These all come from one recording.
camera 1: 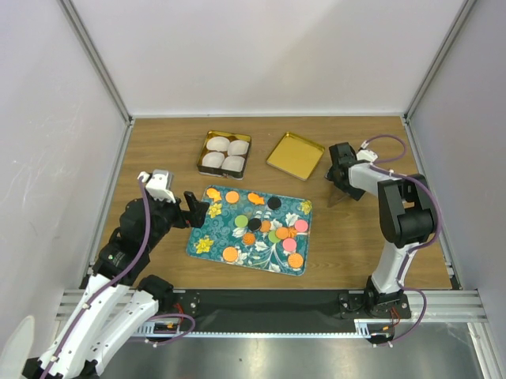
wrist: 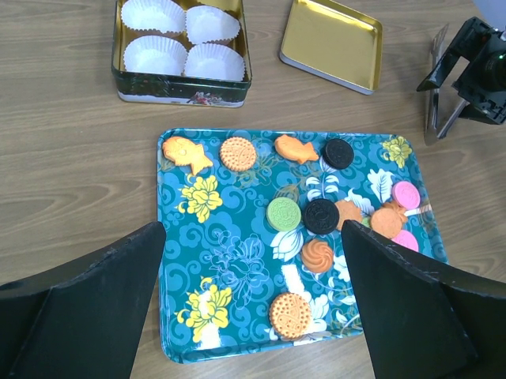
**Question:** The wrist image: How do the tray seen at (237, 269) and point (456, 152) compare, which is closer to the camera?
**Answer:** Going with the tray seen at (237, 269).

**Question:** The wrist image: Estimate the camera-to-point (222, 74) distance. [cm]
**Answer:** Somewhere near 42.9cm.

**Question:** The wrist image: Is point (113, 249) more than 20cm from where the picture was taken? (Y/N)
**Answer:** N

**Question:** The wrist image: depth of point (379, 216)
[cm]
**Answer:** About 41.0cm.

